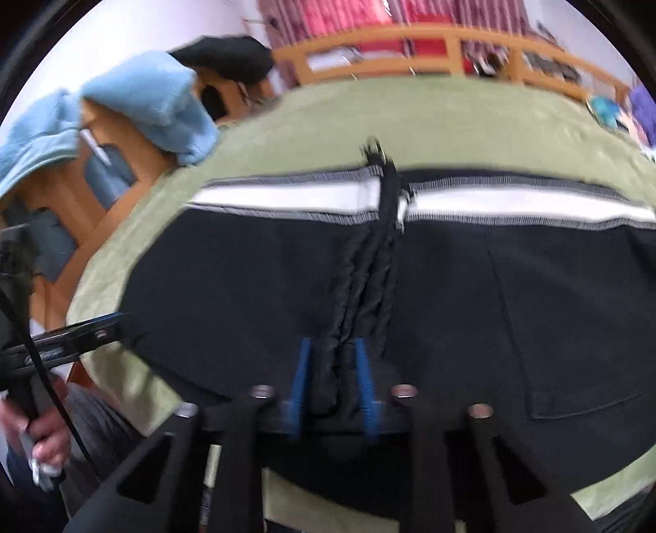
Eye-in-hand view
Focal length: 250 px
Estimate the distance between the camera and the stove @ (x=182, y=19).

I can't answer that: there isn't a stove in the photo.

Point to any black fabric, then give the depth in centimeters.

(x=361, y=287), 17.3cm

